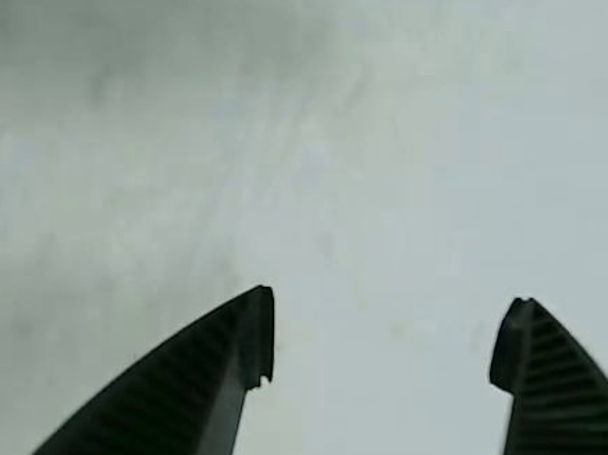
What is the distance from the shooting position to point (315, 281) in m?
0.20

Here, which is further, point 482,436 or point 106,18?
point 482,436

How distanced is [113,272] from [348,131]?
8.0cm

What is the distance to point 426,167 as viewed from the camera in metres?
0.19

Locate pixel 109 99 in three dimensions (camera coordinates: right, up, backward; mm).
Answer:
(-53, 35, -173)

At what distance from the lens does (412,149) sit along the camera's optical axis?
0.619 feet

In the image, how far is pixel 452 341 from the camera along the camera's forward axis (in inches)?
8.21

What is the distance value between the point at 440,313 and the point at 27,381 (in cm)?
13.0

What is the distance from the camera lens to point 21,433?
0.20m

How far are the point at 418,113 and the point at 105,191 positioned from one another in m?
0.09

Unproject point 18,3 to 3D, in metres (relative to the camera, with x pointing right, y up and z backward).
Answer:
(-0.073, 0.058, -0.164)

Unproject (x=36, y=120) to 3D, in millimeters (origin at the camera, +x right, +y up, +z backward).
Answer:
(-72, 29, -172)

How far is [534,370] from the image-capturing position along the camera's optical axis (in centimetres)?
10.2

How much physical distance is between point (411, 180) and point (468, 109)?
0.03 meters

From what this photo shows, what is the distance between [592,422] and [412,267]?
110mm

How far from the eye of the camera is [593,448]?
8.5 cm

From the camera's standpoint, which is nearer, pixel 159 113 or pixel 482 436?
pixel 159 113

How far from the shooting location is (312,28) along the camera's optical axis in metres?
0.18

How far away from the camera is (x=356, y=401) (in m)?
0.21

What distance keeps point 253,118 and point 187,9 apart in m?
0.03
